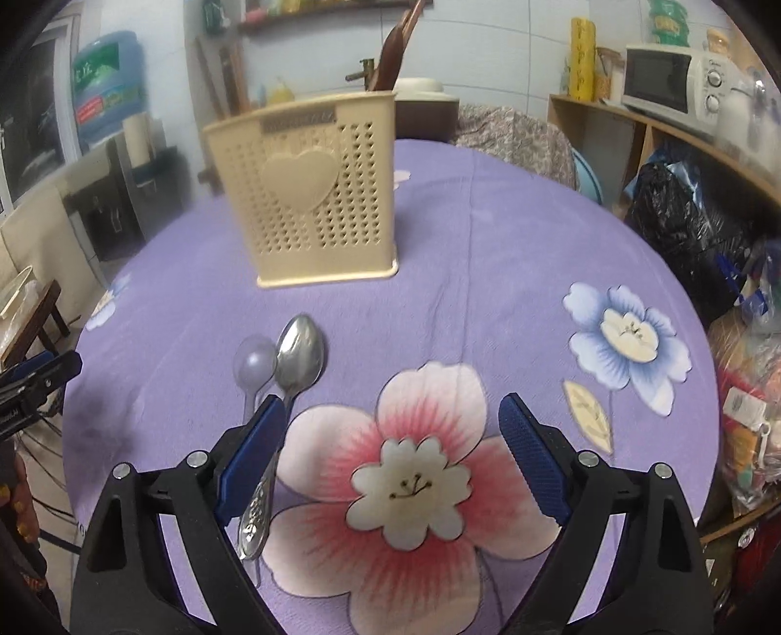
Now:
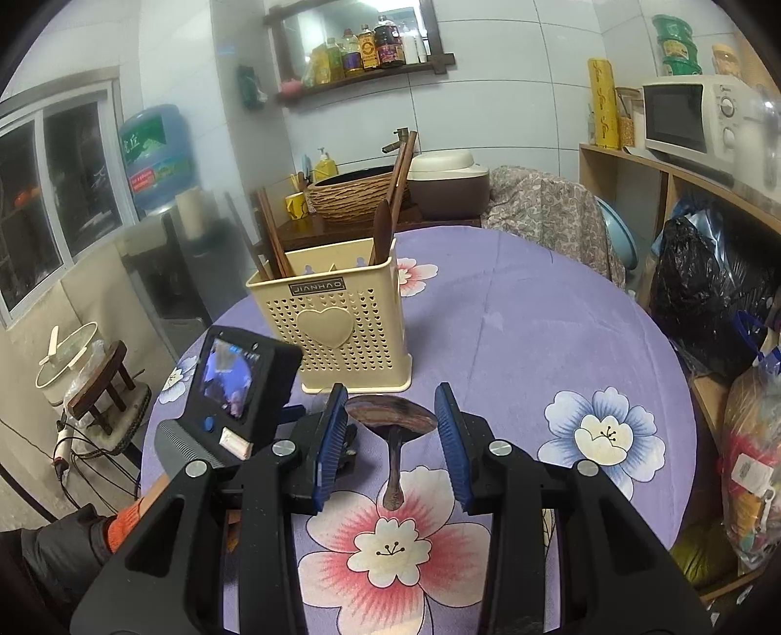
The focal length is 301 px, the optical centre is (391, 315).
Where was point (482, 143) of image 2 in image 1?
[449, 81]
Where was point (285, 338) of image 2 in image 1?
[243, 202]
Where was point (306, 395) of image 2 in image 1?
[262, 291]
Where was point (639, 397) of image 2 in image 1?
[650, 299]
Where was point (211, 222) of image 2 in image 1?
[157, 150]
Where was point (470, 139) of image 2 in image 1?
[437, 76]
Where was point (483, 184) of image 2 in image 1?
[453, 111]
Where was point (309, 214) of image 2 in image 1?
hidden
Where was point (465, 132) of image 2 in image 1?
[433, 68]
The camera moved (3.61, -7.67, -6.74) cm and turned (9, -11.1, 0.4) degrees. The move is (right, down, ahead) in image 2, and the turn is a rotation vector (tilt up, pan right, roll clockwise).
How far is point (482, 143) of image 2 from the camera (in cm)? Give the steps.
Same point in image 1: (449, 81)
Lens distortion: too large to triangulate
Depth: about 104.9 cm
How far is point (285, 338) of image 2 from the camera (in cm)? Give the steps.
Same point in image 1: (243, 202)
Lens distortion: too large to triangulate
Depth: about 30.0 cm
